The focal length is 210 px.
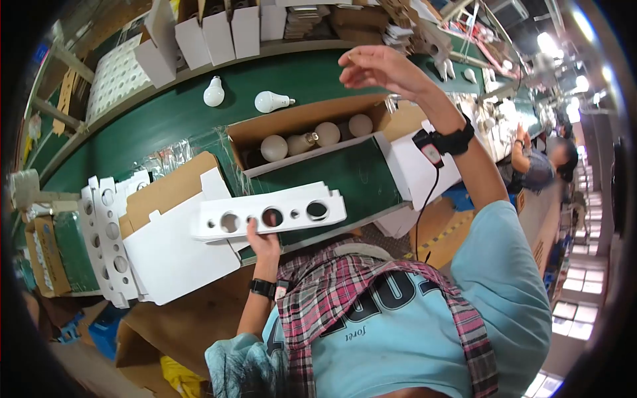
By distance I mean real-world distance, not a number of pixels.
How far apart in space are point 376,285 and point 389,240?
4.310 ft

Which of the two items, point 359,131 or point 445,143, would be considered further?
point 359,131

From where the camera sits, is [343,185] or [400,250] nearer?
[343,185]

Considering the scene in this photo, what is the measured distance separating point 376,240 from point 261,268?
1152 millimetres

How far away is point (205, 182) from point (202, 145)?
0.390 ft

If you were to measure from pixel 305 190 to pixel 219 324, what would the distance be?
0.999 m

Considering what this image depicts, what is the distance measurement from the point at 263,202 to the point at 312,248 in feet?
0.899

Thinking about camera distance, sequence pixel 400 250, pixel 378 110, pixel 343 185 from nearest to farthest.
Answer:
1. pixel 378 110
2. pixel 343 185
3. pixel 400 250

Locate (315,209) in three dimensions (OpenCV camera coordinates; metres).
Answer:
(0.001, 0.047, 0.521)

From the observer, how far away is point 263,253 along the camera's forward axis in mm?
442

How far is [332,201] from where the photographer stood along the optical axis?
51.7 centimetres

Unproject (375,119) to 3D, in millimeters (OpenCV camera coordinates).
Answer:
(160, -192, 508)

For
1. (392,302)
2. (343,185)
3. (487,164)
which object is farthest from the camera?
(343,185)

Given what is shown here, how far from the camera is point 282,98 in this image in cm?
55.4

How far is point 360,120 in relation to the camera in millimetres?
504

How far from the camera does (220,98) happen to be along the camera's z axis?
516mm

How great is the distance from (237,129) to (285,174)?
243 millimetres

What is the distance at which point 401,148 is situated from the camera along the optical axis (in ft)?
1.909

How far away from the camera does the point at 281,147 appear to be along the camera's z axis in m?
0.474

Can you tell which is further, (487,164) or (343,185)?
(343,185)

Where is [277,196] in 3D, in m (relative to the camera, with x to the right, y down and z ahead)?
(-0.099, 0.016, 0.526)

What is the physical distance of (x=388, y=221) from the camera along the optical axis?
131.7cm

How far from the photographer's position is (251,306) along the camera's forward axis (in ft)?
1.224
